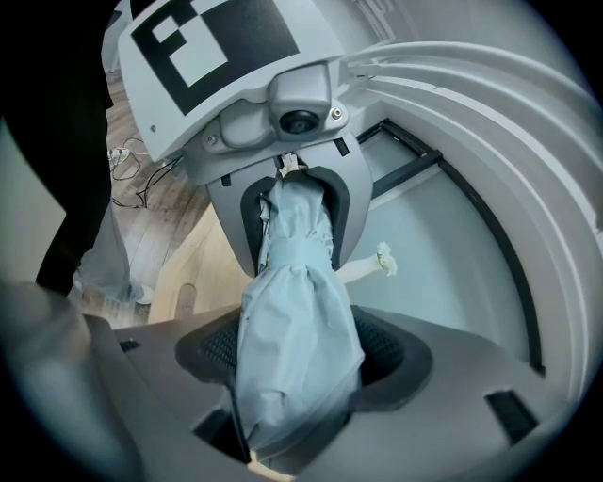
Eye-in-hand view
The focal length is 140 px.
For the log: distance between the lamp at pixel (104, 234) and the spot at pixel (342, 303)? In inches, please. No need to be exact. can't see any lamp
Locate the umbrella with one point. (297, 321)
